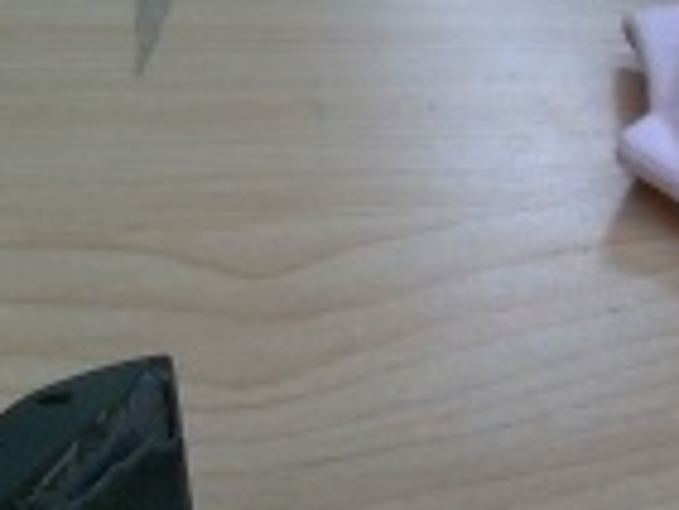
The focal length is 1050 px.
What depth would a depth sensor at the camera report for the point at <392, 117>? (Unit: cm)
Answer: 21.9
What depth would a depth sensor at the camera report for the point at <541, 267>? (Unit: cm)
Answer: 18.2
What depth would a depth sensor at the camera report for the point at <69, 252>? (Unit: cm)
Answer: 18.8
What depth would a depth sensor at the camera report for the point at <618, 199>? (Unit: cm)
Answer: 19.6
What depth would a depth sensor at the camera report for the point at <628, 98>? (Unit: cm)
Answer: 22.4
